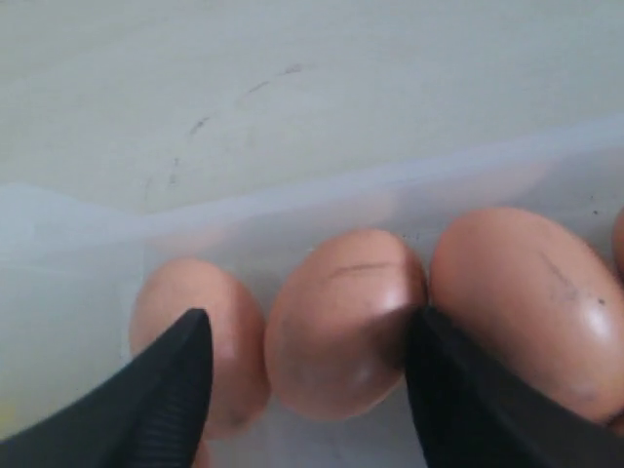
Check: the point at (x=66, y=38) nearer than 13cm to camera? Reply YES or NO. NO
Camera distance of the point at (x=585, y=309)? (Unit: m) Approx. 0.107m
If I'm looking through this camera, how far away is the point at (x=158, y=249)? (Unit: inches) Approx. 9.0in
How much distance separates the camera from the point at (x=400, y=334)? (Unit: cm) Approx. 11.9cm
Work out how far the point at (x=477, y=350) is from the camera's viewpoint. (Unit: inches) Approx. 3.7in
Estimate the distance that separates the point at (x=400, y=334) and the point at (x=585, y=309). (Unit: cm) Approx. 4.1cm
